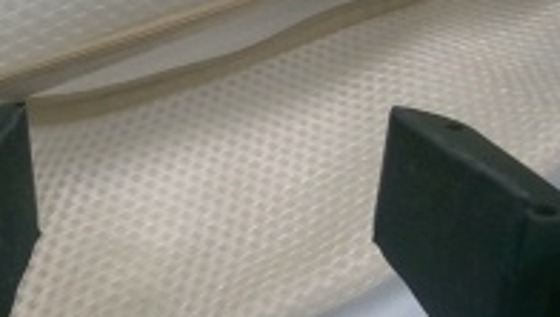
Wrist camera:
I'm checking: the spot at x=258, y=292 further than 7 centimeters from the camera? Yes
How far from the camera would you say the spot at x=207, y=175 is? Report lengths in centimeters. 16.6
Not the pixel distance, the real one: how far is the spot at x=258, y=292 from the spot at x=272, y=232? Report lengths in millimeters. 17
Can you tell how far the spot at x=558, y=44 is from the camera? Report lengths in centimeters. 22.9
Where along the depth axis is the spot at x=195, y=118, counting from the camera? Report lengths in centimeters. 17.2
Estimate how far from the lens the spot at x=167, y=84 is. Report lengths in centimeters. 17.1
